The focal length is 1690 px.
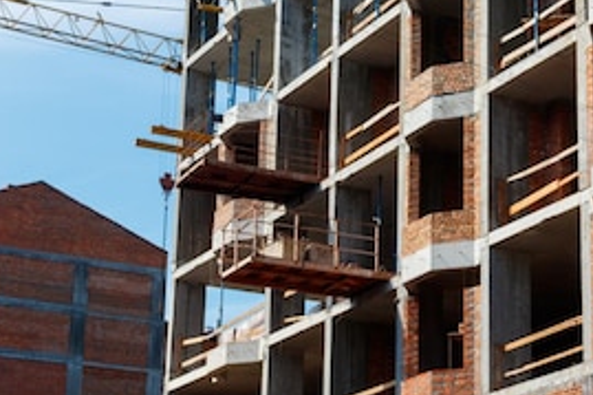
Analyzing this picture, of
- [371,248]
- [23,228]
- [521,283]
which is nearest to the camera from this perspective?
[521,283]

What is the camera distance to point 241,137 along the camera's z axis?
39.4 meters

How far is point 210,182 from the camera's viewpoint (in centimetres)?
3505

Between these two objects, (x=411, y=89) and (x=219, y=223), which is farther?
(x=219, y=223)

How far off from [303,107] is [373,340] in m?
6.52

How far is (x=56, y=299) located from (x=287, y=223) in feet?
106

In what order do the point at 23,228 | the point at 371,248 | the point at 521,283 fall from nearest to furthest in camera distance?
the point at 521,283 < the point at 371,248 < the point at 23,228

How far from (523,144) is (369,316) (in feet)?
18.6

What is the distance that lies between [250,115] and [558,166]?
11129 mm

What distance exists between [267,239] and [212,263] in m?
6.03

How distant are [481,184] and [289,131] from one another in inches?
373

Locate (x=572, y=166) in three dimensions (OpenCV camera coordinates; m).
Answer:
(4.77, -0.53, 28.97)

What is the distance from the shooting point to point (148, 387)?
68.7m

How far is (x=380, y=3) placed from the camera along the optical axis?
116 feet

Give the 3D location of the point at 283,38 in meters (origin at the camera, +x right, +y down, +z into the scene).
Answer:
(-0.30, -3.61, 38.48)

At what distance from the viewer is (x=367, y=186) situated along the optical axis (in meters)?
34.4

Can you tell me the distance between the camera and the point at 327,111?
124ft

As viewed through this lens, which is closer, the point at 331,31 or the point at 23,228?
the point at 331,31

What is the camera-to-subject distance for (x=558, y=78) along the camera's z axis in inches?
1116

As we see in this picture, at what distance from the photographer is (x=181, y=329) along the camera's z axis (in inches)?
1618

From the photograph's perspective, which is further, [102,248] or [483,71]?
[102,248]

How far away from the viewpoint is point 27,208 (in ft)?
223

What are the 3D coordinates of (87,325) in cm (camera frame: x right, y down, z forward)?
(-826, 506, 6762)
